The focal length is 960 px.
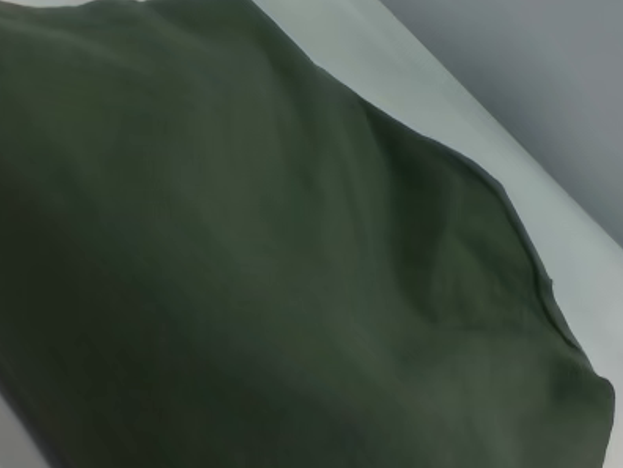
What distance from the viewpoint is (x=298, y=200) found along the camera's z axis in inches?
11.21

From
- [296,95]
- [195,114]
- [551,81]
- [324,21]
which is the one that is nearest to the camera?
[195,114]

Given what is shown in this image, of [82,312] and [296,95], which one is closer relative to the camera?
[82,312]

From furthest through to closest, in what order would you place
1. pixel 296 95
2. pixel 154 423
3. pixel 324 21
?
pixel 324 21, pixel 296 95, pixel 154 423

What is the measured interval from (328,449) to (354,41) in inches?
18.02

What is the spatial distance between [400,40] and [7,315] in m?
0.552

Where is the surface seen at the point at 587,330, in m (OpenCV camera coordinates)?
(0.152, 0.053, 0.553)

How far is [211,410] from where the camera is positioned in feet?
0.615

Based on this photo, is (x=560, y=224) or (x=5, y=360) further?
(x=560, y=224)

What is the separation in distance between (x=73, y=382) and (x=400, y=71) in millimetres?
484

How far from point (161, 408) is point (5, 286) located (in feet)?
0.138

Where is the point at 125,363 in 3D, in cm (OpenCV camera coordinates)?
(-3.7, 2.6, 19.0)

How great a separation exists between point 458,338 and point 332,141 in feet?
0.263

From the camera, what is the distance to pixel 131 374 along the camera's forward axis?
0.621 ft

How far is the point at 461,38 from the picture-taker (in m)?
0.785

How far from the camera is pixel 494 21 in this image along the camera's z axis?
2.543ft

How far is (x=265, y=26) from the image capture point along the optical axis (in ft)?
1.242

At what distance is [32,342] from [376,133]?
23.8 cm

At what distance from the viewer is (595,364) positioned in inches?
20.47

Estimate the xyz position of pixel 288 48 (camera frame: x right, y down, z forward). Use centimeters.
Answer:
(-0.9, -7.4, 37.9)

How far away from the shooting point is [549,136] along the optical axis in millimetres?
784

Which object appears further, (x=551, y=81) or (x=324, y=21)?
(x=551, y=81)

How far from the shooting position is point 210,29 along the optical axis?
348 millimetres
